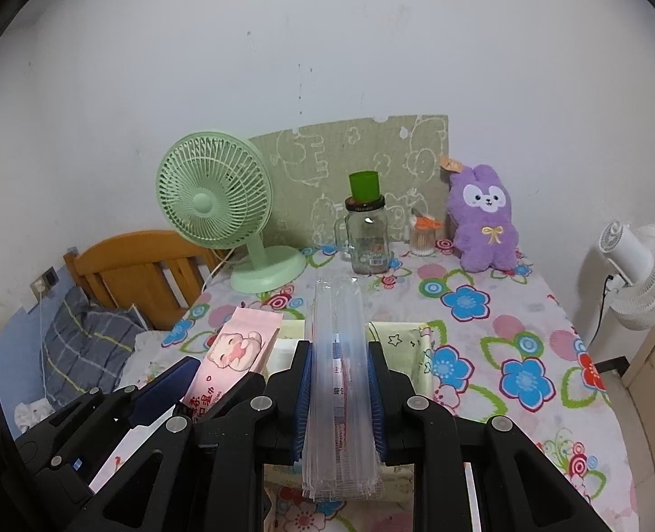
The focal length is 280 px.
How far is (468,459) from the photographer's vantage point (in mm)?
59

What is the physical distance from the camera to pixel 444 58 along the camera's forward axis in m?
0.406

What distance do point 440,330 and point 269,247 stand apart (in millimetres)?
434

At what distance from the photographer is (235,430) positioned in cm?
6.3

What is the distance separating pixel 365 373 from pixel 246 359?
7.3 centimetres

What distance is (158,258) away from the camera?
0.747m

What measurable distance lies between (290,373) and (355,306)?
0.147 feet

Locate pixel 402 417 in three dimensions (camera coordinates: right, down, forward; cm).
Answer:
(2.2, 4.5, 7.1)

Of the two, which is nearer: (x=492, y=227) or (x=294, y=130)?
(x=492, y=227)

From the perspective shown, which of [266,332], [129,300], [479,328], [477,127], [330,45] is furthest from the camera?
[129,300]

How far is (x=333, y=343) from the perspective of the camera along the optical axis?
0.371 feet

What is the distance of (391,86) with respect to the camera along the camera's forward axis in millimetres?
463

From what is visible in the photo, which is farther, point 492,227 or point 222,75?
point 222,75

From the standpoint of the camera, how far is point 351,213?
48.2 centimetres

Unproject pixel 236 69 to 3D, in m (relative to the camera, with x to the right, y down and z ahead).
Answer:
(-0.204, -0.439, 0.479)

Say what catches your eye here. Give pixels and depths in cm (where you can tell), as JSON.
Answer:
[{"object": "purple plush rabbit", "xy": [484, 224], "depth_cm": 44.6}, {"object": "white floor fan", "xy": [642, 273]}]

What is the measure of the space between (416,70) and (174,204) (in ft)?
1.705

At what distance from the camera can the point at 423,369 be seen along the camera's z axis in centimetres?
21.0
